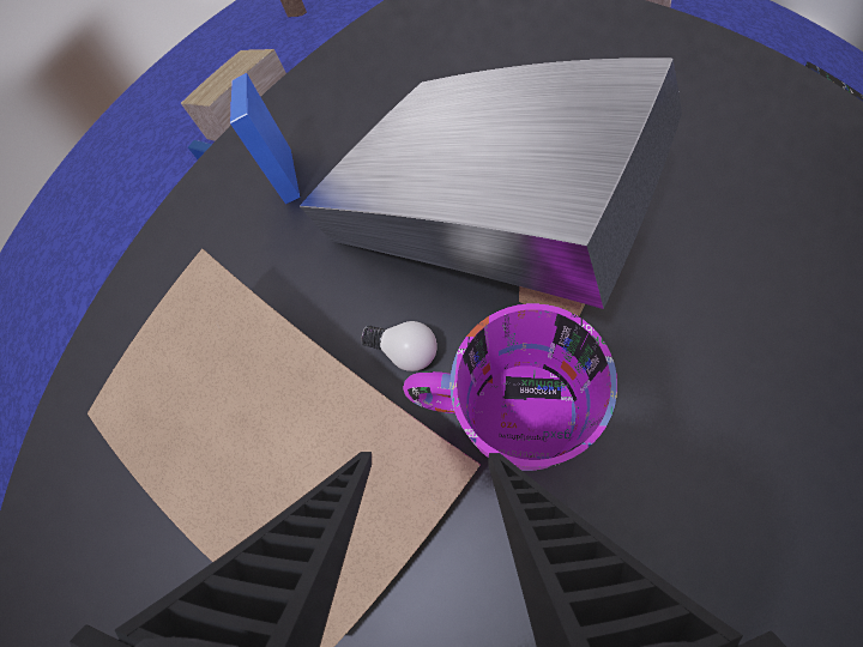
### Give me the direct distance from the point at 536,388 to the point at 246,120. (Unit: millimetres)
~276 mm

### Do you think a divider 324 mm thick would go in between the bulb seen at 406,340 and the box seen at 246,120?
no

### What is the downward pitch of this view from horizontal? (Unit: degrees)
~65 deg

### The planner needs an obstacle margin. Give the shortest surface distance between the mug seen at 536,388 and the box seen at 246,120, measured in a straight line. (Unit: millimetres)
~220 mm

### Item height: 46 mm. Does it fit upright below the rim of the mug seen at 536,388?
yes

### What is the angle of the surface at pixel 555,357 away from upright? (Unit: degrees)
~2 deg

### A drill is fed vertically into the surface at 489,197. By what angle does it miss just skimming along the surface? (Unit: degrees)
~68 deg

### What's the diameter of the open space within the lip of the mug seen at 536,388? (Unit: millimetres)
~65 mm

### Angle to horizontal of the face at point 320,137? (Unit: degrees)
~0 deg

